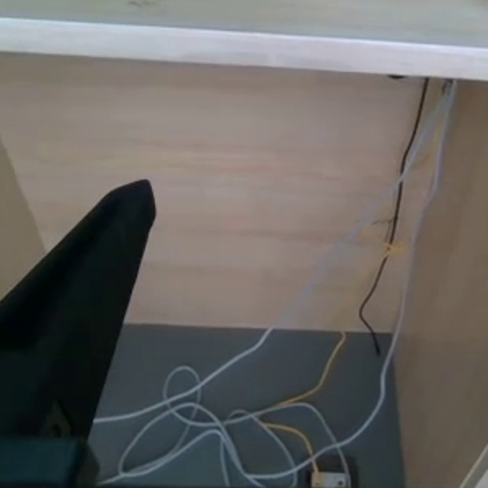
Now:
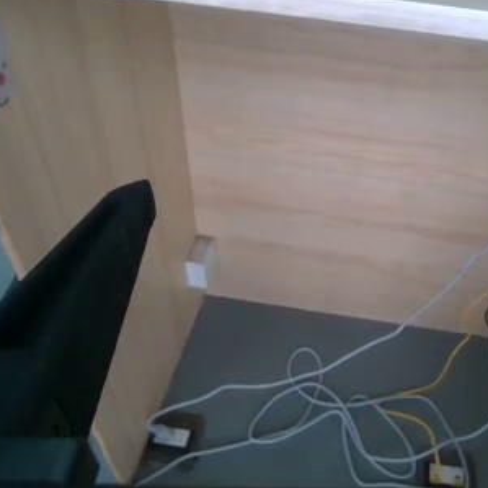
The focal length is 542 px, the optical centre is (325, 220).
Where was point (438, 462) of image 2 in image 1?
[317, 471]
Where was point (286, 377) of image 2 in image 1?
[161, 400]
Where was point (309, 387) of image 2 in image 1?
[185, 408]
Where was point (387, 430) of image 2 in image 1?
[268, 443]
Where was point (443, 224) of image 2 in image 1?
[301, 226]
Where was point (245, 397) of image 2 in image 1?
[116, 426]
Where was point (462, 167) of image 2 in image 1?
[306, 167]
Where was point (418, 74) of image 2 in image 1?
[237, 75]
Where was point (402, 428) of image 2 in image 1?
[283, 439]
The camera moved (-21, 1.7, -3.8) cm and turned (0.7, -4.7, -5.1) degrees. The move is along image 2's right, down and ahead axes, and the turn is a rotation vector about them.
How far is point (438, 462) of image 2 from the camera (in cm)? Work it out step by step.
Same point in image 1: (317, 471)
Lens distortion: small
With the camera's turn undone = (317, 471) rotated by (-0.7, 4.7, 5.1) degrees = (339, 479)
Parallax in x = 339 - 438 = -99 px
Pixels from centre = 339 - 325 = 14 px
Depth = (focal length * move right - pixels from centre * move ahead) / parallax = (542 * (-21) - 14 * (-3.8)) / (-99) = (-11382 - (-53.2)) / (-99) = -11328.8 / (-99) = 114.4 cm
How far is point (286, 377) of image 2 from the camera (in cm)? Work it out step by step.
Same point in image 1: (161, 400)
Lens distortion: small
With the camera's turn undone = (161, 400) rotated by (-0.7, 4.7, 5.1) degrees = (193, 390)
Parallax in x = 193 - 286 = -93 px
Pixels from centre = 193 - 325 = -132 px
Depth = (focal length * move right - pixels from centre * move ahead) / parallax = (542 * (-21) - (-132) * (-3.8)) / (-93) = (-11382 - 501.6) / (-93) = -11883.6 / (-93) = 127.8 cm
